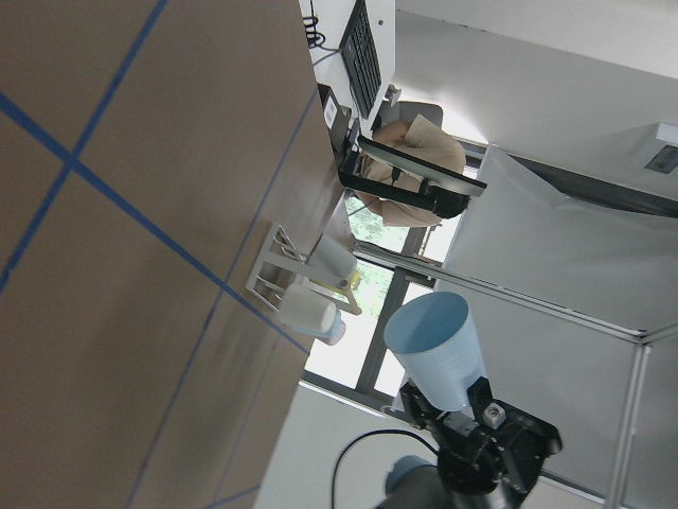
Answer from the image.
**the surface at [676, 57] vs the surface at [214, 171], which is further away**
The surface at [676, 57].

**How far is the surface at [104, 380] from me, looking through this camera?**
0.57 meters.

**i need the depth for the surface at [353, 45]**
1.28 meters.

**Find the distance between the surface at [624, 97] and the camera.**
2.30 meters.

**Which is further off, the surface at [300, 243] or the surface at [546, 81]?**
The surface at [546, 81].

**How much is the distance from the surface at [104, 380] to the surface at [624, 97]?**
2.52 meters.

